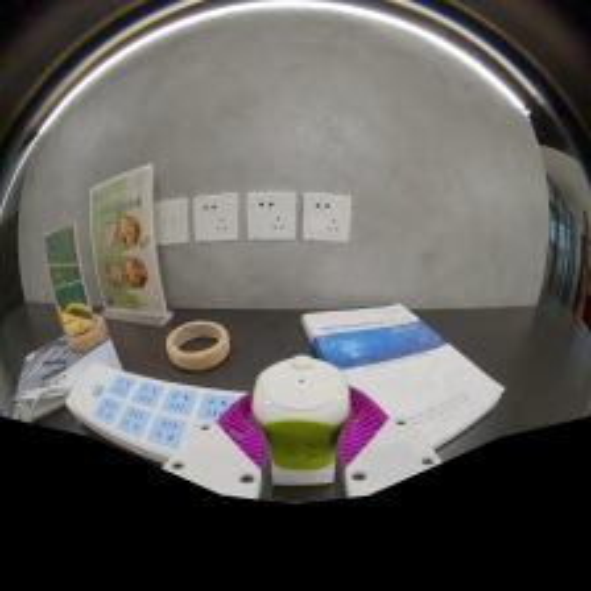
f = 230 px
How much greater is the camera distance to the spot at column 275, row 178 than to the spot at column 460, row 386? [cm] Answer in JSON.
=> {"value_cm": 14.7}
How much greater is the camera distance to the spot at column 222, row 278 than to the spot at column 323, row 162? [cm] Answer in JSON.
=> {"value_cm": 7.5}
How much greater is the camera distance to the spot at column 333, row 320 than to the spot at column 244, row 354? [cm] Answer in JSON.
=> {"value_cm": 5.9}
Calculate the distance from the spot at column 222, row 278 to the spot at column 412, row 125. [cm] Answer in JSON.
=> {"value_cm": 51.3}
